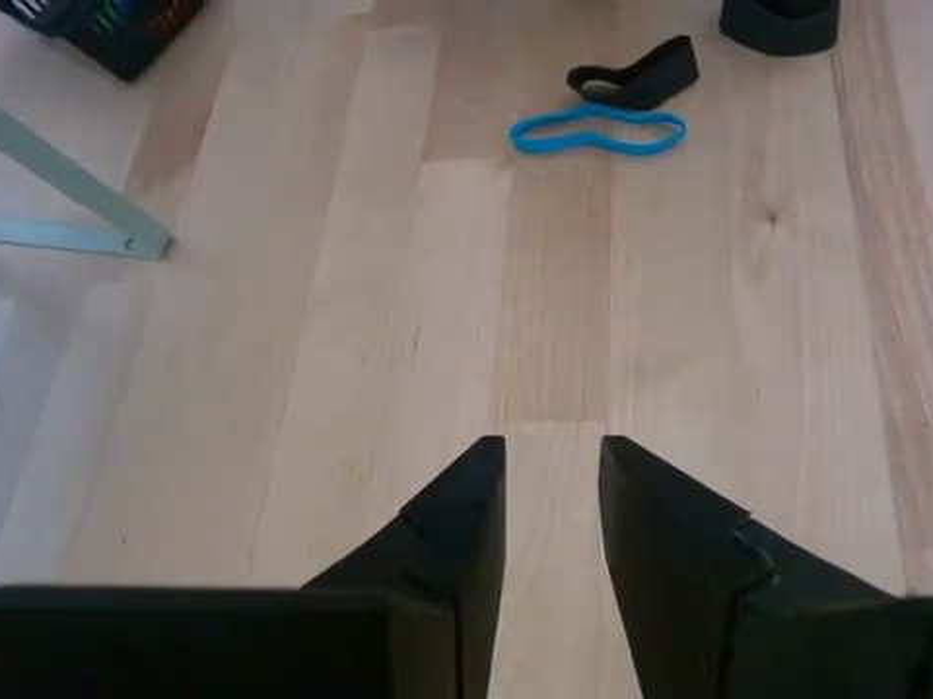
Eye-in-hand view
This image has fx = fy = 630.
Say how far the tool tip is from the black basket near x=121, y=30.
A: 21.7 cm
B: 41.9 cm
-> B: 41.9 cm
